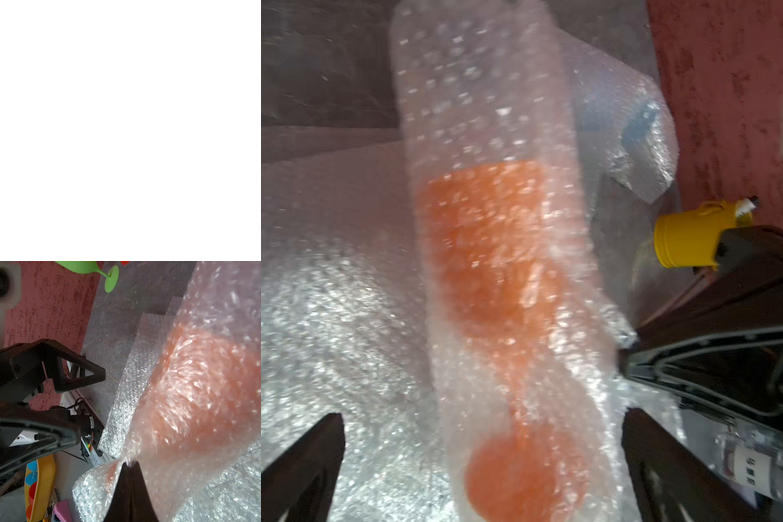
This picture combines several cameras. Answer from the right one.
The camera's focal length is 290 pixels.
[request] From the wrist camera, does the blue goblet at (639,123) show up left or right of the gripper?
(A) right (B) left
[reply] A
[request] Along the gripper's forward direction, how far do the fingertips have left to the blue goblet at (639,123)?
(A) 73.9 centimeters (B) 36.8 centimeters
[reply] B
